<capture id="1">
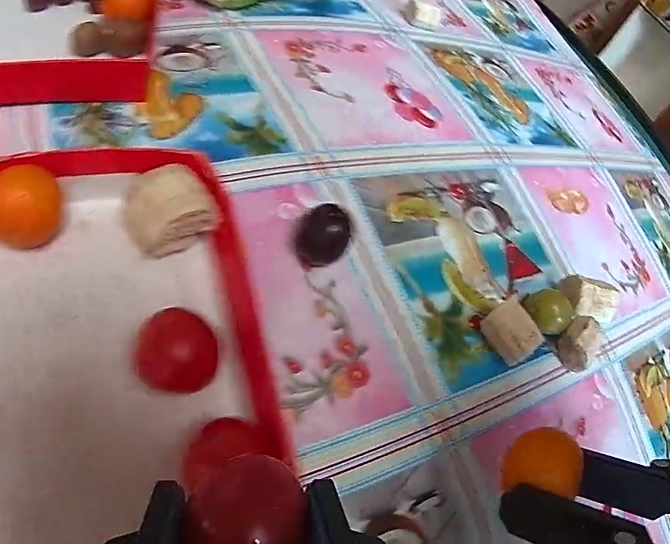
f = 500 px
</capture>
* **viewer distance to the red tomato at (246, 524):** 9.4 centimetres
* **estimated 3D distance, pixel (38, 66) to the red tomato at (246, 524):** 24.4 centimetres
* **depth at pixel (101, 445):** 15.7 centimetres
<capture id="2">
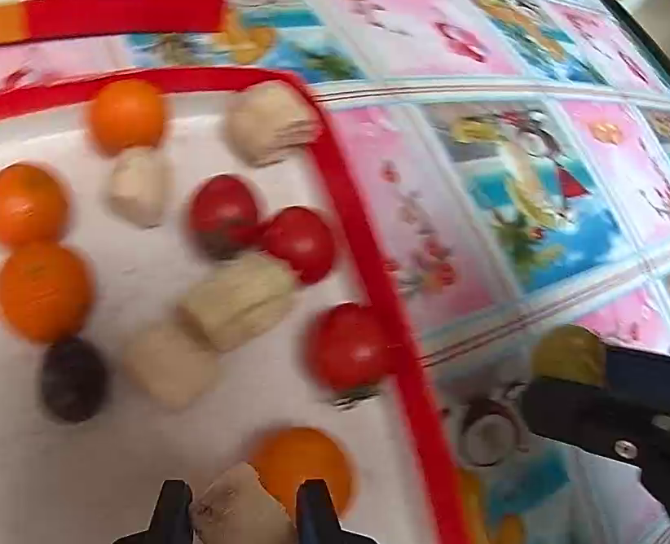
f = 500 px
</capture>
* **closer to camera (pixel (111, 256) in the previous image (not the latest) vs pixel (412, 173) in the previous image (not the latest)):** pixel (111, 256) in the previous image (not the latest)
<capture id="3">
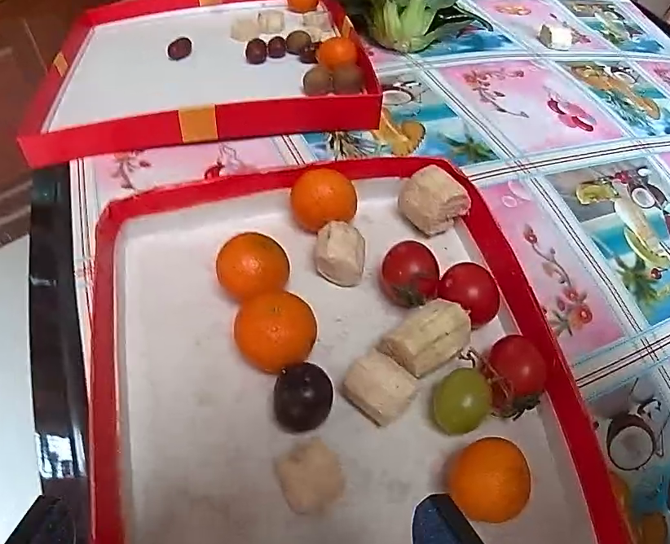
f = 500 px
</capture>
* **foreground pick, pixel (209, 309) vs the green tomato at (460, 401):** the green tomato at (460, 401)
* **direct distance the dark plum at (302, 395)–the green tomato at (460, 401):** 6.8 centimetres
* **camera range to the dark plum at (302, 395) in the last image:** 19.6 centimetres
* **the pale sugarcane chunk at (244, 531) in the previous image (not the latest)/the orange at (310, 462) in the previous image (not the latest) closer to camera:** the pale sugarcane chunk
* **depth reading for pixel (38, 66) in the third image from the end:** 21.5 centimetres
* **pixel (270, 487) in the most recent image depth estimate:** 19.3 centimetres
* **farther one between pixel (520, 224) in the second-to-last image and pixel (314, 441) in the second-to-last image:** pixel (520, 224) in the second-to-last image
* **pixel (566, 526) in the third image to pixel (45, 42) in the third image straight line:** 131.5 centimetres
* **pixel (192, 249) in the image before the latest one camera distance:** 19.7 centimetres
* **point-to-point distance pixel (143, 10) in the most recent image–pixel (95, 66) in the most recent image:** 11.0 centimetres
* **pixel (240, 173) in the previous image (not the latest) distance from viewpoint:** 22.4 centimetres
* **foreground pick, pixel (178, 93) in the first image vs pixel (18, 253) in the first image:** pixel (18, 253) in the first image
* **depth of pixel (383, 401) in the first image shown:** 21.6 centimetres
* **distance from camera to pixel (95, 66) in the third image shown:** 41.9 centimetres
